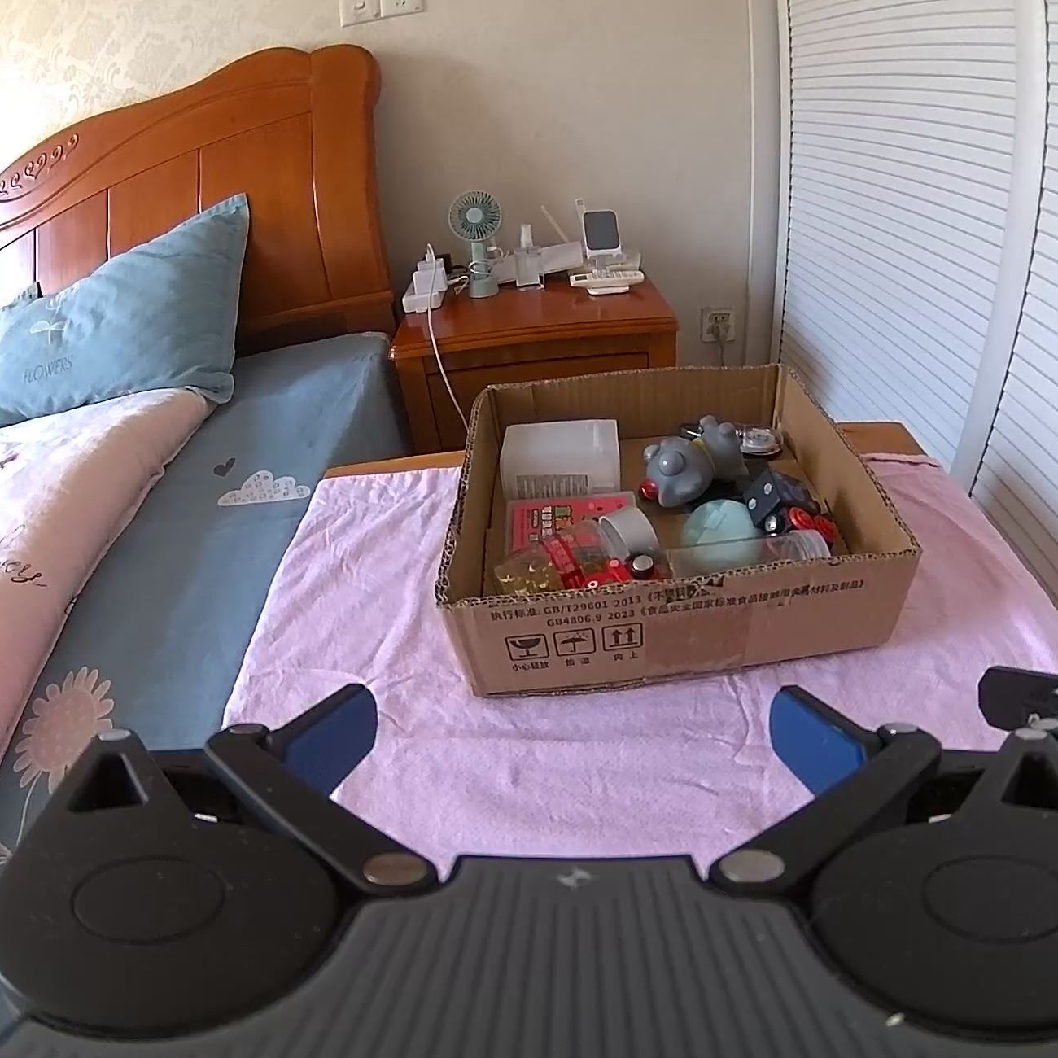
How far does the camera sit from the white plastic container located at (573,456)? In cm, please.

Its depth is about 41.1 cm.

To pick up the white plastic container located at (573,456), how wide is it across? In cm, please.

About 8.1 cm across.

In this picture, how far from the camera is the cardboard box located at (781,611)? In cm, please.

It's 29.4 cm away.

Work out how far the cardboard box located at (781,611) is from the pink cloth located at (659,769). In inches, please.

4.0 in

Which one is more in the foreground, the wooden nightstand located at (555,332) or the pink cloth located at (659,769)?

The pink cloth is nearer the lens.

